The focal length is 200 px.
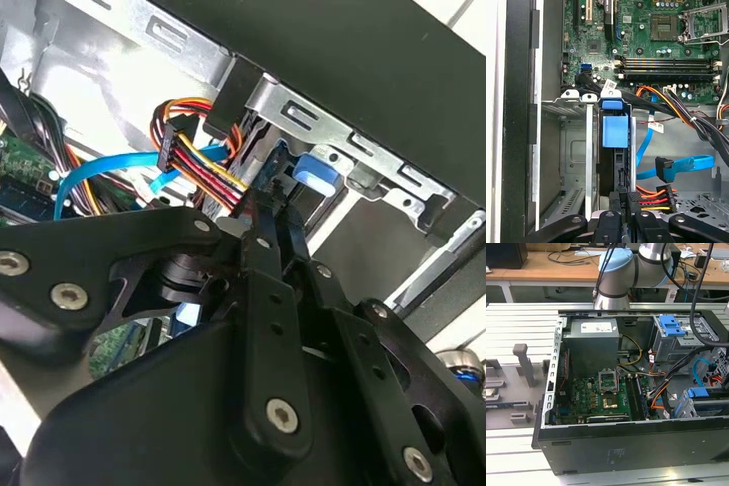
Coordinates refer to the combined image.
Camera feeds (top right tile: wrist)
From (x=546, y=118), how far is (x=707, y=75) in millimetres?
225

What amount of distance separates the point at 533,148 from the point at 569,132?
164mm

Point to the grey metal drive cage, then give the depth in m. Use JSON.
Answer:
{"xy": [568, 152], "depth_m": 0.320}

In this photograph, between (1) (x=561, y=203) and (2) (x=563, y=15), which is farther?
(2) (x=563, y=15)

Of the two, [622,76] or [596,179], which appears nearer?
[596,179]

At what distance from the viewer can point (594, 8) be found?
0.314 meters

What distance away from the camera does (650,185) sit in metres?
0.319

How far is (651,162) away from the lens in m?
0.322

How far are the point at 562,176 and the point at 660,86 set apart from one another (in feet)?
0.674

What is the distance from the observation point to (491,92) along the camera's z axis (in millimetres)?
334

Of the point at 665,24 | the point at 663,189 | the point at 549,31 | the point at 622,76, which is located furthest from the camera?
the point at 665,24

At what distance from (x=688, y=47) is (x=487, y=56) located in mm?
328

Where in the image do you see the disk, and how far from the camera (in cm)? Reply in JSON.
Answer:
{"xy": [613, 152], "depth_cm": 17.0}

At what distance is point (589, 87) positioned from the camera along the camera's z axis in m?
0.255

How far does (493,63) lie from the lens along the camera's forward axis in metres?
0.336

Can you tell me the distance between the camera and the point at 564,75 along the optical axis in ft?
1.022

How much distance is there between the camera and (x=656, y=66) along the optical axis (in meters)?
0.303

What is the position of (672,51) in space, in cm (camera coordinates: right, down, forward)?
(10.1, -11.0, 31.1)

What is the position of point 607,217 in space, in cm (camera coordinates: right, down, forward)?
(0.0, 5.3, 11.0)

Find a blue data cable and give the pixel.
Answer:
[682,166]
